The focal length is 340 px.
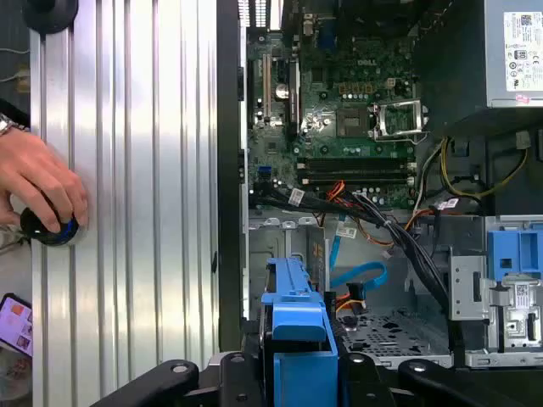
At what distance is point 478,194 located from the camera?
41.9cm

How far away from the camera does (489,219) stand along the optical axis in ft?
1.040

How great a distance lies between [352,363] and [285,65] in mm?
420

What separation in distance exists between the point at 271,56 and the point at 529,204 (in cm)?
37.7

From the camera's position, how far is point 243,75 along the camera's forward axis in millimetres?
307

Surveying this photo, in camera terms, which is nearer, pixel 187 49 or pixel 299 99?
pixel 299 99

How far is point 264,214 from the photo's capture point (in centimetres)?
46.7

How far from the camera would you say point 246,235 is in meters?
0.307

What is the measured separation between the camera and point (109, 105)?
472 millimetres

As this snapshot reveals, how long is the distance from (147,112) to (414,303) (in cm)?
46.2

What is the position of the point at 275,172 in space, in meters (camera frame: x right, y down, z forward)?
(0.008, -0.047, 0.457)

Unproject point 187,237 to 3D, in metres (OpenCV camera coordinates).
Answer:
(-0.116, 0.043, 0.475)

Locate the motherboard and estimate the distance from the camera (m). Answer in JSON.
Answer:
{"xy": [339, 110], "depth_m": 0.460}

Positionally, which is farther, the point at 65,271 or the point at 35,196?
the point at 65,271

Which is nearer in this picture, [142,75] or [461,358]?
[461,358]

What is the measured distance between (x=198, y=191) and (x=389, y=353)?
31.2cm

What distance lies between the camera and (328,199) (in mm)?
398

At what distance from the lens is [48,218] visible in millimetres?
405
